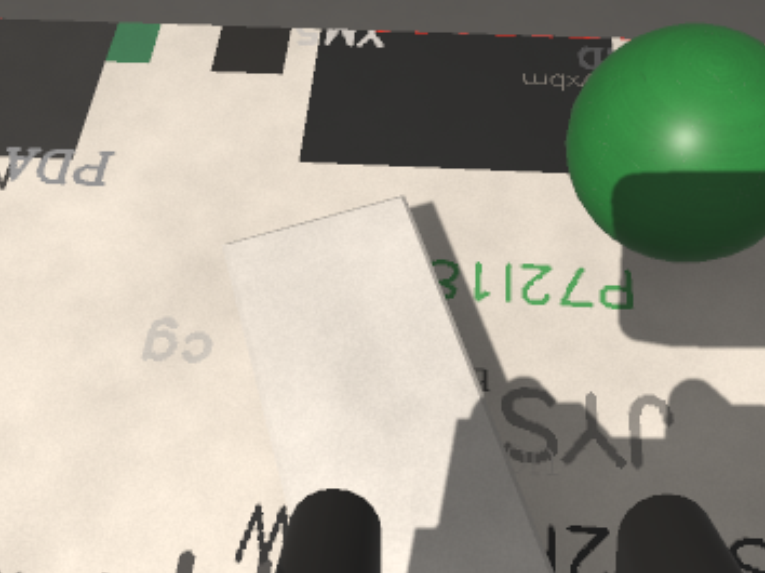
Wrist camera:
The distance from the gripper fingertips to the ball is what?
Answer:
Approx. 145 millimeters.
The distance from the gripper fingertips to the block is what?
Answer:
Approx. 104 millimeters.
